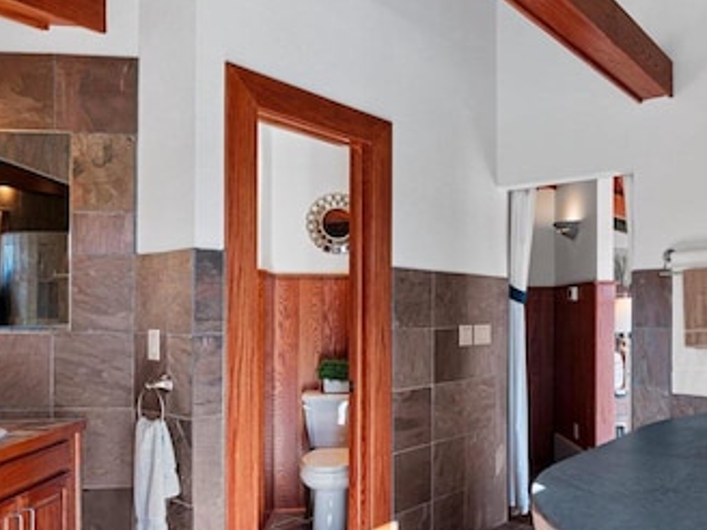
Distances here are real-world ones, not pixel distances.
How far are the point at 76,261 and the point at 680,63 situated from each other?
2.77 m

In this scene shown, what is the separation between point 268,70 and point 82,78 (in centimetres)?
73

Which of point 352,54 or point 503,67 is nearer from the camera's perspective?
point 352,54

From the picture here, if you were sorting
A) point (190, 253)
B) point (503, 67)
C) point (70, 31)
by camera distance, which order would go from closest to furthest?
point (190, 253) → point (70, 31) → point (503, 67)

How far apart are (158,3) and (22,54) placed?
59cm

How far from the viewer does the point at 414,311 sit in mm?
2937

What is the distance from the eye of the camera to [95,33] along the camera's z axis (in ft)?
8.69

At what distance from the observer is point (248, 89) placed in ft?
7.88

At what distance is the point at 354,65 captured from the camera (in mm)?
2807

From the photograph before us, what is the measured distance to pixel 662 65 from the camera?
8.60 ft

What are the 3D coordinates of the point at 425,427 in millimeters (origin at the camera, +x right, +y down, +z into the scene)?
(375, 817, 2939)

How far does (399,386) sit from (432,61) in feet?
5.47

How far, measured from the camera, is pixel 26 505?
2.23 meters

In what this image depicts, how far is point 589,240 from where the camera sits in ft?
13.9

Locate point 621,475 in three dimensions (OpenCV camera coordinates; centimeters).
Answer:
(64, 50, 131)

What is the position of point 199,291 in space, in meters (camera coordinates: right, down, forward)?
(-0.51, 0.10, 2.24)

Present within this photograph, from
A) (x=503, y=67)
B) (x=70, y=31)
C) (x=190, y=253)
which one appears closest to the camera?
(x=190, y=253)

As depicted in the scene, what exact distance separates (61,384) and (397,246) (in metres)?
1.48

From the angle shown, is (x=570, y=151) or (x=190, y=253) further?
(x=570, y=151)

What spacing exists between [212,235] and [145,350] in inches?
21.9

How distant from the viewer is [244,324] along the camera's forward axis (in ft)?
7.61

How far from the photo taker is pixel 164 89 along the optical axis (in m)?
2.46
